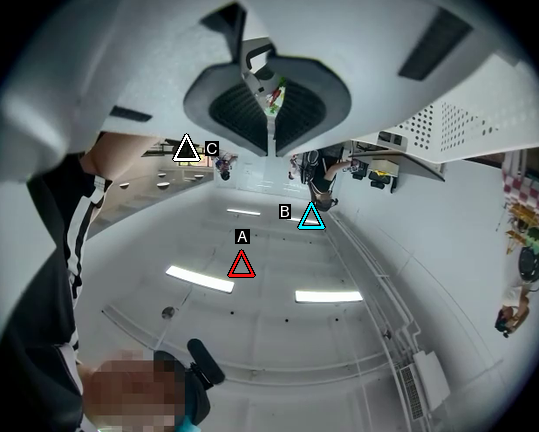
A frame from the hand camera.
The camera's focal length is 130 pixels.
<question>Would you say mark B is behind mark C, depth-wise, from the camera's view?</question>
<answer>Yes.</answer>
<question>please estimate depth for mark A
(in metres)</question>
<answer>3.43</answer>
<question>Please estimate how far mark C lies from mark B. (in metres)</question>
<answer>5.08</answer>
